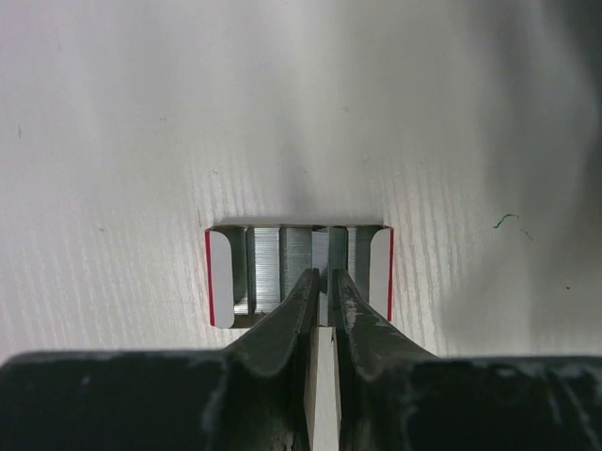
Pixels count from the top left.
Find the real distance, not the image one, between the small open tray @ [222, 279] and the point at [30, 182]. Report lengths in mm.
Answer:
82 mm
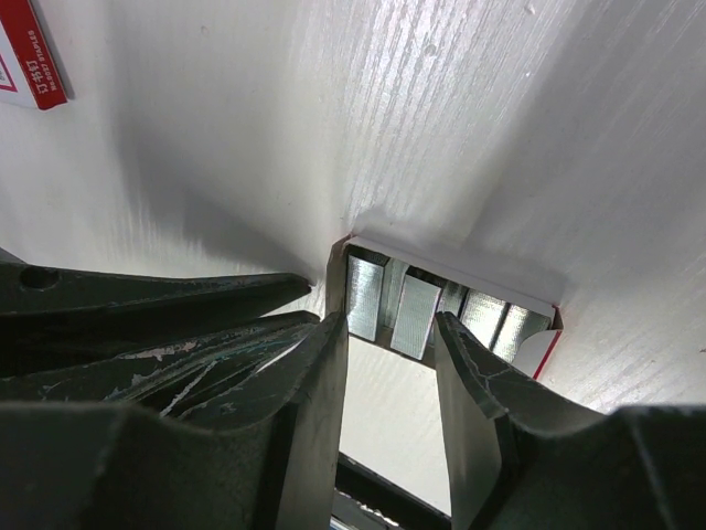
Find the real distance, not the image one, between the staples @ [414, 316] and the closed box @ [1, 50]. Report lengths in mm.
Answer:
157 mm
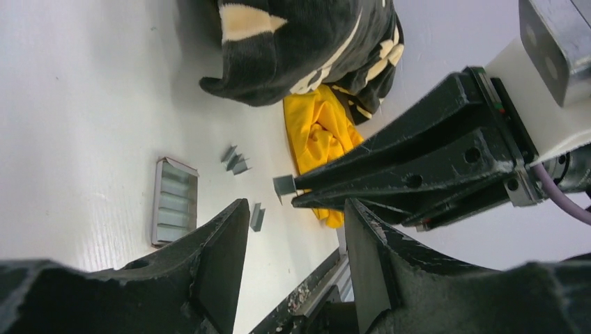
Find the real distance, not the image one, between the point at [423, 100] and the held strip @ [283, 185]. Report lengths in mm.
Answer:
98 mm
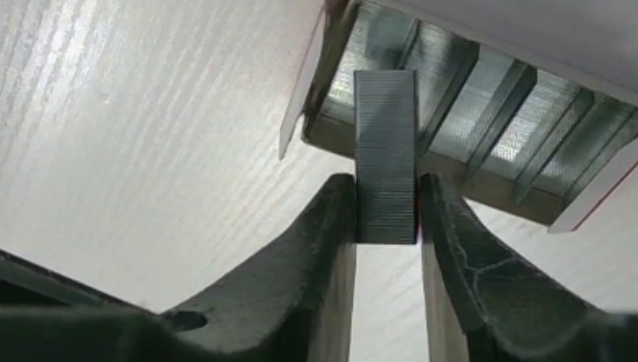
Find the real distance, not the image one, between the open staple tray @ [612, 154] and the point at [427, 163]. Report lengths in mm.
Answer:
42 mm
